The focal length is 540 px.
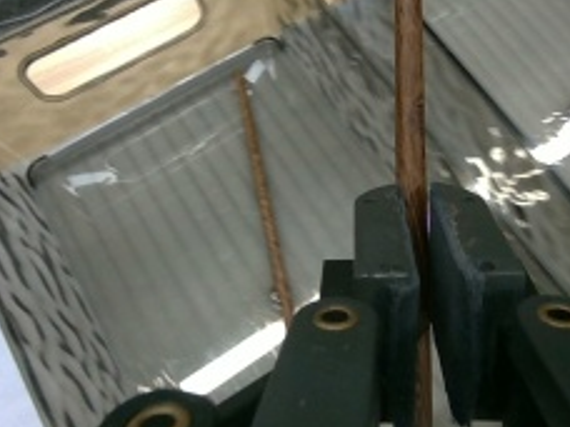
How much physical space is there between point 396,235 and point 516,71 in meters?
0.236

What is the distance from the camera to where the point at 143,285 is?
263 millimetres

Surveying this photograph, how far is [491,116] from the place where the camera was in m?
0.191

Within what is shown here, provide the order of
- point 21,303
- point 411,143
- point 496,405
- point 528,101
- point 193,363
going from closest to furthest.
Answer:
point 496,405, point 411,143, point 21,303, point 193,363, point 528,101

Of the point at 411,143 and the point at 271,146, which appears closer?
the point at 411,143

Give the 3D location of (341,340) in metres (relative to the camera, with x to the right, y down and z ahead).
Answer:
(0.007, 0.015, 0.064)

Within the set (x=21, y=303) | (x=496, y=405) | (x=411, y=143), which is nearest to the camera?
(x=496, y=405)

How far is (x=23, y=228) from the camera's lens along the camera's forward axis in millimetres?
250

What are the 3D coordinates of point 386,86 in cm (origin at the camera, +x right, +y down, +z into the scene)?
(3.9, -4.9, 20.2)

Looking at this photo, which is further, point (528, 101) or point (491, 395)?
point (528, 101)

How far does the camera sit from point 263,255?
25.9 centimetres

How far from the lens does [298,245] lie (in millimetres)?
258

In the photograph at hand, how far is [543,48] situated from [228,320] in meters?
0.219

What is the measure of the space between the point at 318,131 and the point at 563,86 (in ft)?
0.438

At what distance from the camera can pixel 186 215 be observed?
0.896ft

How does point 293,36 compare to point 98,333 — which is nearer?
point 98,333

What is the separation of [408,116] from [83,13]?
190mm

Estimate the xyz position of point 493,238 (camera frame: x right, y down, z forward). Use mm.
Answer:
(31, 4, 78)

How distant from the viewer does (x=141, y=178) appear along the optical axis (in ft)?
0.932

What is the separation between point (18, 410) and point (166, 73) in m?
0.169

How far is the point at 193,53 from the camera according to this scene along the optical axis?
0.290 metres

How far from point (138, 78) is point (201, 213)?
0.252 ft

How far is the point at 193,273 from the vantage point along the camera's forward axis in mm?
262
